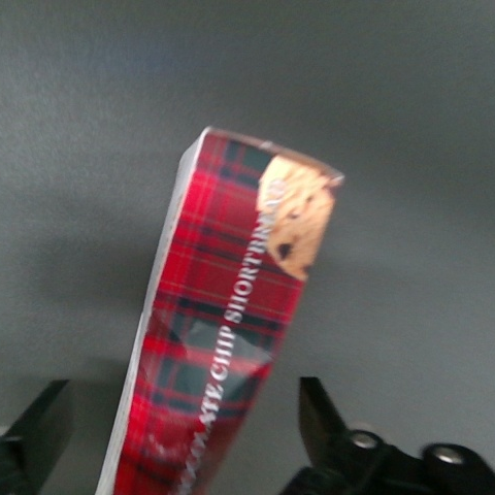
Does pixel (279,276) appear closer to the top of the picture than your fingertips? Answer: yes
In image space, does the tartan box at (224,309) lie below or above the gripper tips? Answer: above
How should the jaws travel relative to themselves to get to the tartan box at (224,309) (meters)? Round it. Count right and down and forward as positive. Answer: (+0.02, -0.03, -0.01)
